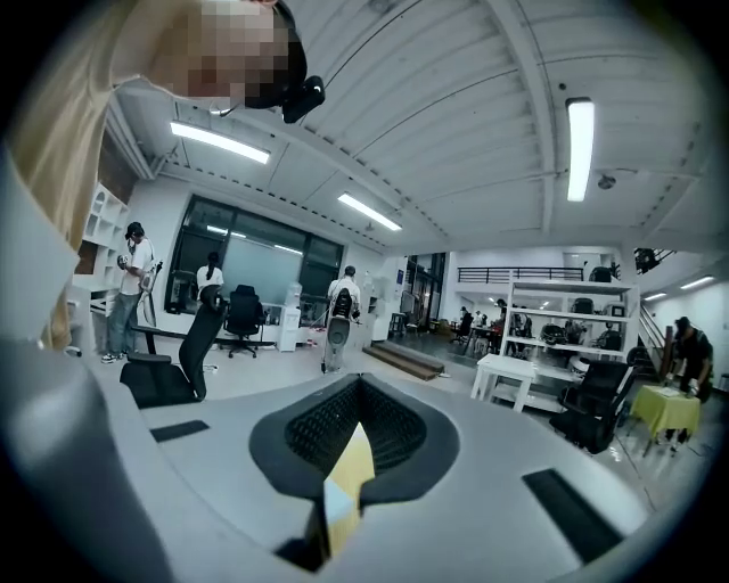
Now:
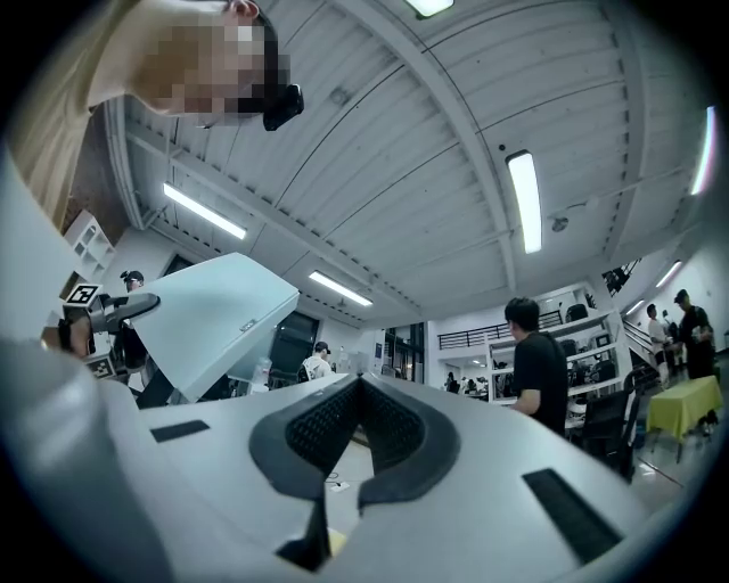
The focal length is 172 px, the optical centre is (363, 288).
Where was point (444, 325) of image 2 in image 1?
[467, 257]
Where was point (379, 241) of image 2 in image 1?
[416, 162]
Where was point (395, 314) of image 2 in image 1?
[421, 242]
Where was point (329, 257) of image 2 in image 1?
[359, 178]
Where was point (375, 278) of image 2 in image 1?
[406, 201]
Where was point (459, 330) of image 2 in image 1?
[480, 266]
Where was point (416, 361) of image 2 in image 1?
[434, 290]
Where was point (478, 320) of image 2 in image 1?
[502, 258]
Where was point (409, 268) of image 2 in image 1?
[443, 193]
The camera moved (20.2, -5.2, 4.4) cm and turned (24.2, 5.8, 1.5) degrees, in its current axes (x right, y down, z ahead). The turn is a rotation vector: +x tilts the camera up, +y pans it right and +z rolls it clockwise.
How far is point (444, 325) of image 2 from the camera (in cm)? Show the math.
Match in image 1: (467, 257)
Lens distortion: too large to triangulate
Estimated depth ≈ 661.3 cm
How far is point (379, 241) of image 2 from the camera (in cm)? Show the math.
Match in image 1: (416, 162)
Lens distortion: too large to triangulate
Estimated depth ≈ 254.1 cm
